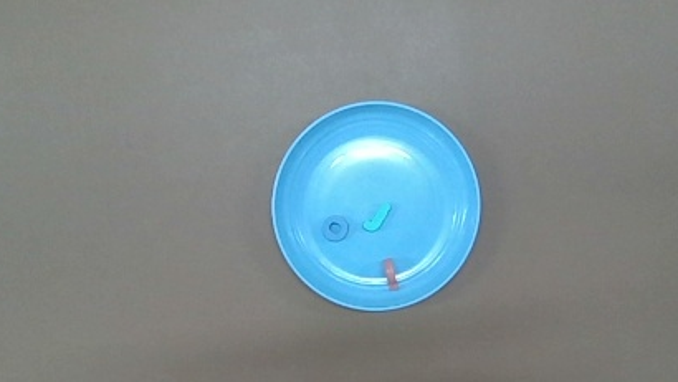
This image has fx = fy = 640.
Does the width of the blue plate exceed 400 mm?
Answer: no
